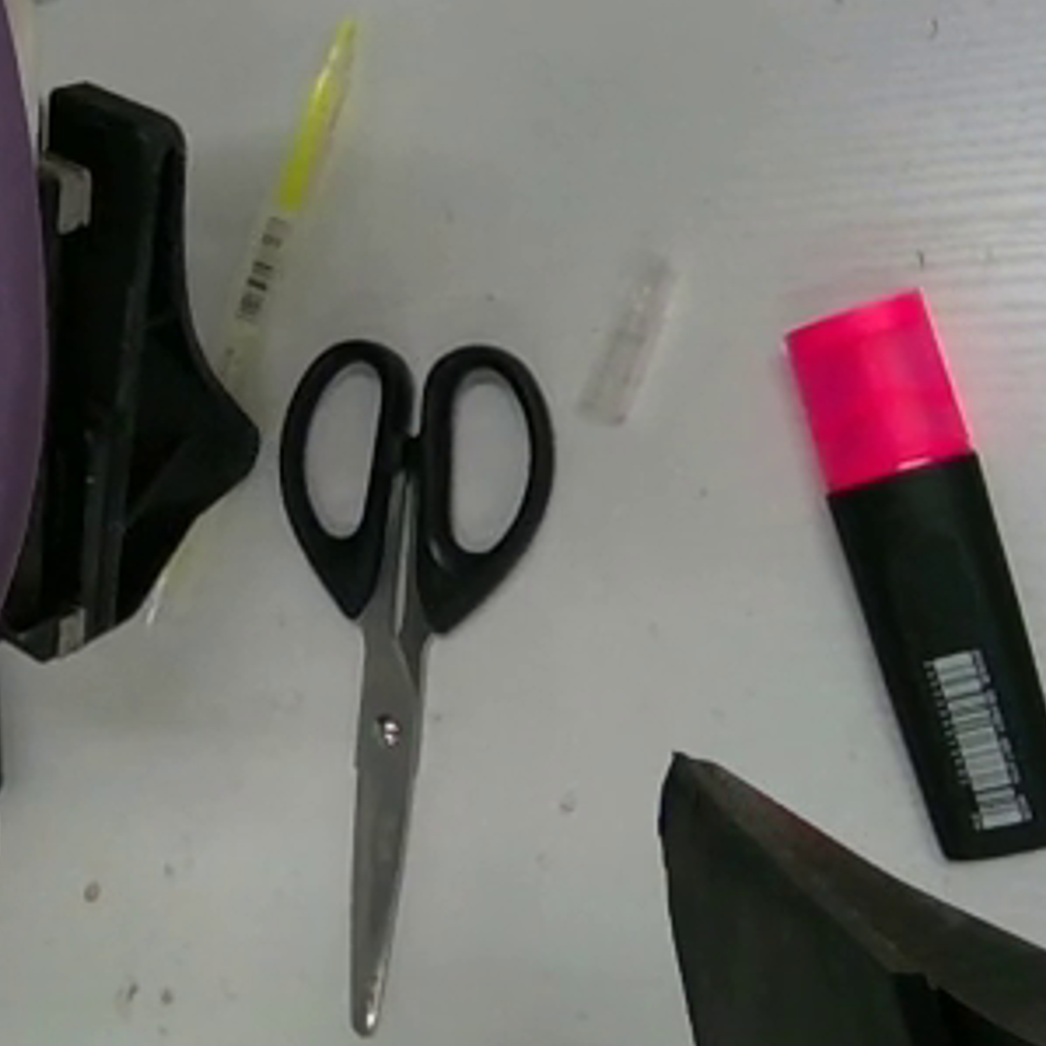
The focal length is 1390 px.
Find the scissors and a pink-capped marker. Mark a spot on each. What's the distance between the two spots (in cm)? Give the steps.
Scissors: at (400, 575), depth ~ 30.8 cm
Pink-capped marker: at (904, 477), depth ~ 25.2 cm
Offset across the image ~ 9.2 cm
Depth offset = 30.8 - 25.2 = 5.6 cm
Distance = sqrt(offset across the image**2 + depth offset**2) = sqrt(9.2**2 + 5.6**2) = 10.8 cm
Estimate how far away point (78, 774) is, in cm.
35.3
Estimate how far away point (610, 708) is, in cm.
29.3
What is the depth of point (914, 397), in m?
0.252
